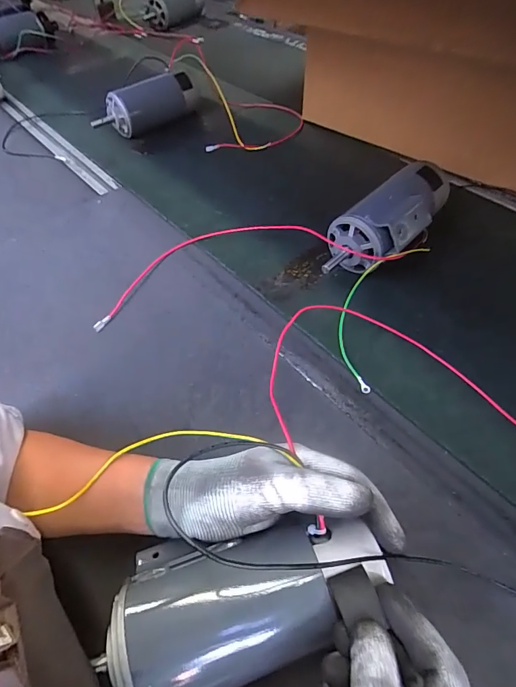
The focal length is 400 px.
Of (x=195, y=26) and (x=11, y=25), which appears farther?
(x=195, y=26)

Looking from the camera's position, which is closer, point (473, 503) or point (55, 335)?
point (473, 503)

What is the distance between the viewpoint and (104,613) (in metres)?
0.32

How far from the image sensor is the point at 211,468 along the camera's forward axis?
28.1 cm

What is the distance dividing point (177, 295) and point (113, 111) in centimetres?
51.4

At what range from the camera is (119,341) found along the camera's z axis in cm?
49.5

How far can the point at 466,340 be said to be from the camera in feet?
1.57

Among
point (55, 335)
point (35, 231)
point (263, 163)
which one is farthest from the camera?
point (263, 163)

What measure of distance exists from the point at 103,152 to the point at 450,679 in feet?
2.97

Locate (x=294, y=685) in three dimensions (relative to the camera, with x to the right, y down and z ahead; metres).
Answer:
(0.027, 0.247, 0.289)

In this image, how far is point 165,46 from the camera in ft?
4.18

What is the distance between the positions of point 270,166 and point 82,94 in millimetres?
563

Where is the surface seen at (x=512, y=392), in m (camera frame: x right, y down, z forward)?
(0.271, 0.052, 0.426)

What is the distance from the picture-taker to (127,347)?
49.0 centimetres

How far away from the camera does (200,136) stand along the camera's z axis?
847 mm

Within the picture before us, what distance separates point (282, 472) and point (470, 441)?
23.0 cm

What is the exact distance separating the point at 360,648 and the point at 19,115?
1.16 metres

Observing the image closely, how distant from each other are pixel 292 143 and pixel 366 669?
807 millimetres

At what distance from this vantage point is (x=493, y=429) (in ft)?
1.31

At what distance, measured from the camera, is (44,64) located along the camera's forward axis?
1151 mm

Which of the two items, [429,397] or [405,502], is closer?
[405,502]

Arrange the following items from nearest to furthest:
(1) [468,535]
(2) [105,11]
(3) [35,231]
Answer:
(1) [468,535] → (3) [35,231] → (2) [105,11]

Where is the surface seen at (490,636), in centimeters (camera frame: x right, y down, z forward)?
(17.3, 21.8, 29.8)
